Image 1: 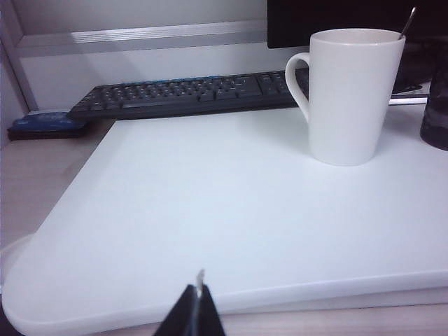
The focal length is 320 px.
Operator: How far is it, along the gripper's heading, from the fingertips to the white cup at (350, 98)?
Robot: 226 mm
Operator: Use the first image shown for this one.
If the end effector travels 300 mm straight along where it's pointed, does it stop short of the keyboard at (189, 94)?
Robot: yes
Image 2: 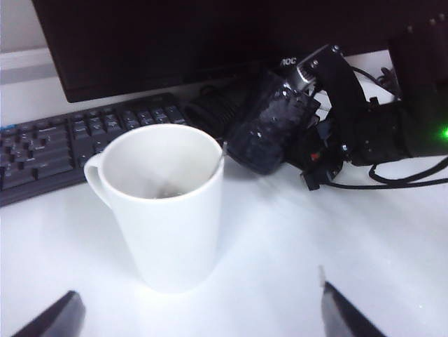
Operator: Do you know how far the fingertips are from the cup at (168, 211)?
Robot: 104 mm
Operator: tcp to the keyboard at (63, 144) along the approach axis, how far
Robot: 286 mm
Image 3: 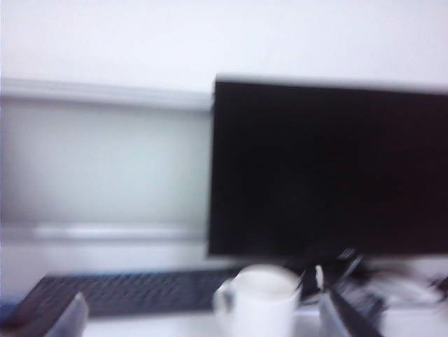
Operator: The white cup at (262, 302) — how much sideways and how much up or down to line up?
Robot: right 46 mm / down 242 mm
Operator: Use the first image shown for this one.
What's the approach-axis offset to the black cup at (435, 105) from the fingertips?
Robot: 274 mm
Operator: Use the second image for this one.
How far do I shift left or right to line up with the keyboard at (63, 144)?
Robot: left 195 mm
